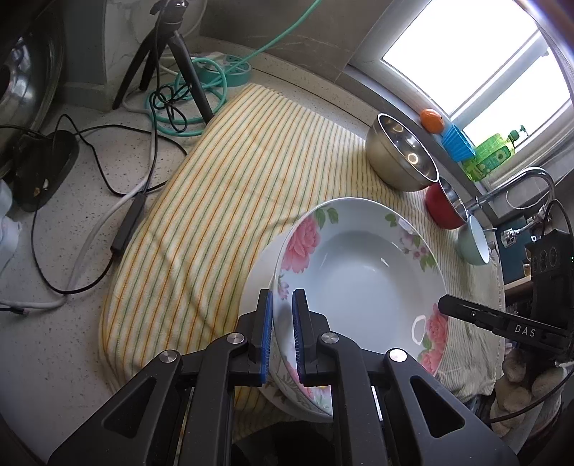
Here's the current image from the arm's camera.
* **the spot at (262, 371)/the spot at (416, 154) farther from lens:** spot at (416, 154)
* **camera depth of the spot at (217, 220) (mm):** 204
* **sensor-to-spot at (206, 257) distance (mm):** 187
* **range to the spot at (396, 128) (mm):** 326
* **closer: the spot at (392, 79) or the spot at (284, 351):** spot at (284, 351)
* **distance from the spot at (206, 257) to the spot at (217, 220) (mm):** 38
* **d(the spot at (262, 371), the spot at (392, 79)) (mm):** 670
